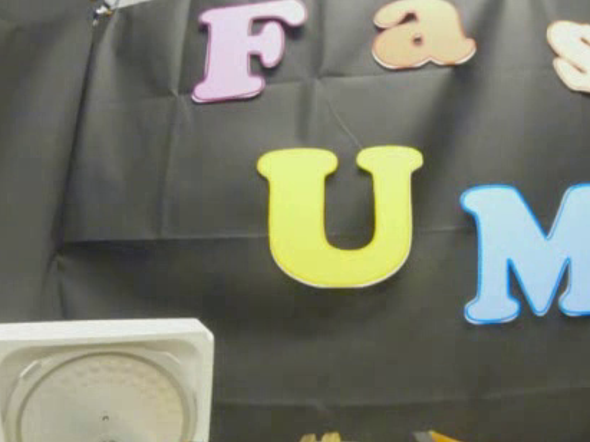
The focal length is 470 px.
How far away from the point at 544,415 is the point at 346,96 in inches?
36.26

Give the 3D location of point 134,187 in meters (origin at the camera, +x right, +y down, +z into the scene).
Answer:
(-0.408, -0.100, 1.112)

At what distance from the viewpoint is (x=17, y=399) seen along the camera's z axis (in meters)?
0.370

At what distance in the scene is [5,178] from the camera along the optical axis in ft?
3.088

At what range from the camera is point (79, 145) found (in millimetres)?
1193

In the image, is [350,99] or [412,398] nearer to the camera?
[412,398]

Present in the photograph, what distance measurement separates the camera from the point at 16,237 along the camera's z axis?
960 mm

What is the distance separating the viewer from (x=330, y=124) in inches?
41.02

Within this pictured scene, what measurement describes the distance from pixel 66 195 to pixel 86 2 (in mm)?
757

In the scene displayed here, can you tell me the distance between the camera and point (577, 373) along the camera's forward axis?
2.481ft

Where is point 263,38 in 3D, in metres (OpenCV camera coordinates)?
(-0.086, -0.567, 1.156)

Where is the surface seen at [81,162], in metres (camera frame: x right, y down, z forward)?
(-0.596, -0.190, 1.174)

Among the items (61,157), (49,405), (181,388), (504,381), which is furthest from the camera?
(61,157)

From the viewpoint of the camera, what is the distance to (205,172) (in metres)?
1.078

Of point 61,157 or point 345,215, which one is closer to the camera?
point 345,215

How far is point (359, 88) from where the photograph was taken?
41.40 inches

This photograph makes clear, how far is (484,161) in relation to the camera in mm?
932

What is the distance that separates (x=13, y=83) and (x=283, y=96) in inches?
27.66

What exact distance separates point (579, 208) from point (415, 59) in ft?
1.822

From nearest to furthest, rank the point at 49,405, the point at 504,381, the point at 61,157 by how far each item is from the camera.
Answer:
1. the point at 49,405
2. the point at 504,381
3. the point at 61,157

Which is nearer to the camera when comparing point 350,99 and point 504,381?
point 504,381

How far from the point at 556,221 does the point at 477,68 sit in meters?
0.455

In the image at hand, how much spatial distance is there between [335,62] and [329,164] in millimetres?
321
